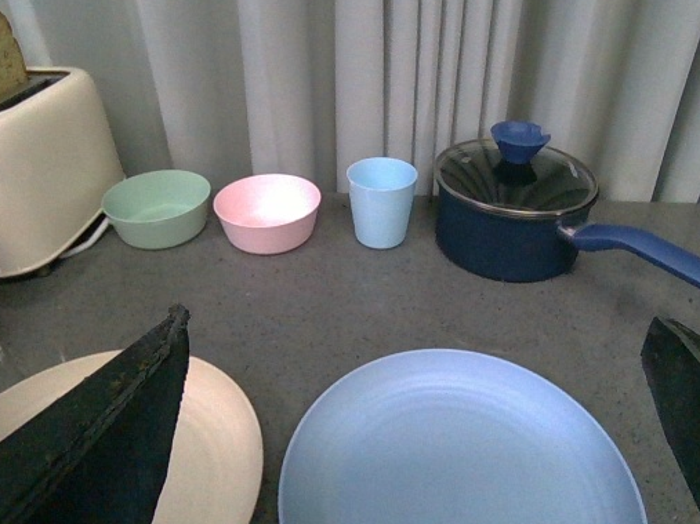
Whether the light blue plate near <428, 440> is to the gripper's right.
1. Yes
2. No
1.
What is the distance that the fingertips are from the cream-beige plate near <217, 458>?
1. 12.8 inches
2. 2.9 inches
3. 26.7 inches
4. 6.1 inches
1.
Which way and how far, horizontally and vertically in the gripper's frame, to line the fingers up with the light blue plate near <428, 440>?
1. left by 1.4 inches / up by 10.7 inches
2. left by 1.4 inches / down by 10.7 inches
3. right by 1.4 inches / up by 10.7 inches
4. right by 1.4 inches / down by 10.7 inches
4.
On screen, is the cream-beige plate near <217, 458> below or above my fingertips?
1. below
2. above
1.
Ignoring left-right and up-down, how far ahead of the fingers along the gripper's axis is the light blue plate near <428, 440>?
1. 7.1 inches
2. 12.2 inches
1.
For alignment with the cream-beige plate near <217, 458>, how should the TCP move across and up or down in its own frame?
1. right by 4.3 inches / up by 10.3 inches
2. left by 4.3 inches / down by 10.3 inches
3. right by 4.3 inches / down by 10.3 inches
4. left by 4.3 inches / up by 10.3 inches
2.
